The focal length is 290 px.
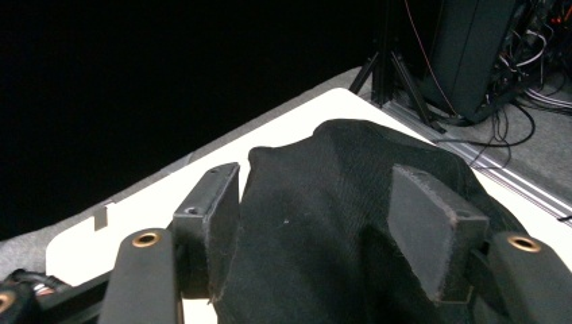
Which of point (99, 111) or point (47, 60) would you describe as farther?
point (99, 111)

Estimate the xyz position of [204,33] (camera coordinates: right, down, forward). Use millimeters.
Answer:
(-280, -444, 1008)

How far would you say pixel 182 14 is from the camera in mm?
938

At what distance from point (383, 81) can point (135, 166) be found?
1199mm

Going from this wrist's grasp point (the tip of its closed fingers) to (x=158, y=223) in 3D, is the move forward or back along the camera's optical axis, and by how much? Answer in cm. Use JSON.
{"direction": "forward", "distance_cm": 34.8}

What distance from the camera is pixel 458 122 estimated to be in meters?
1.360

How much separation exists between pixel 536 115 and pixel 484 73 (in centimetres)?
43.2

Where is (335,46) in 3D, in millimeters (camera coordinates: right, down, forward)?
(228, -528, 1341)

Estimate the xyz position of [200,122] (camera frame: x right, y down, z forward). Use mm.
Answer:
(-349, -162, 1202)

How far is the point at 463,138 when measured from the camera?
4.321 feet

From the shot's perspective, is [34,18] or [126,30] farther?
[126,30]

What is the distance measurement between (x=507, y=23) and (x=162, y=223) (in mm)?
1244

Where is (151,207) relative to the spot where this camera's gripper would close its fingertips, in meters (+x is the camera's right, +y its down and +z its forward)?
(-0.232, 0.069, 0.375)

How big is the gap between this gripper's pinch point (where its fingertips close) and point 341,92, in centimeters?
51.7

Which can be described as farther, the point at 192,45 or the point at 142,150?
the point at 142,150

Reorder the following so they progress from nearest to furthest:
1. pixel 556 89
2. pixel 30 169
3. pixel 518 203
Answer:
pixel 518 203 < pixel 30 169 < pixel 556 89

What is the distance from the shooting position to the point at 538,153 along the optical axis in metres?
1.207

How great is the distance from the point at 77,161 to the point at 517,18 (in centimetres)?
175.8

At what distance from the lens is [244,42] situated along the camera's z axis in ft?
3.631

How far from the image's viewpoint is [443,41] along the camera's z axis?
121.6 centimetres

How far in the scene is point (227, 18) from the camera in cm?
102.1

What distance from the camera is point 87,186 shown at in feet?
3.634

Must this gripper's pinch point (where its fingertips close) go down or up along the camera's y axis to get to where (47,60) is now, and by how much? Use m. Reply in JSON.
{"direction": "up", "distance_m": 0.295}

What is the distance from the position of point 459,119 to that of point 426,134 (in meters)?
0.168

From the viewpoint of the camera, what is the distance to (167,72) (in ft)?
3.338

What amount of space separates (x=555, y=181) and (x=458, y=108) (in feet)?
1.493

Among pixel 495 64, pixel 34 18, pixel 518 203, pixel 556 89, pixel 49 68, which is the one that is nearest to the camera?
pixel 518 203
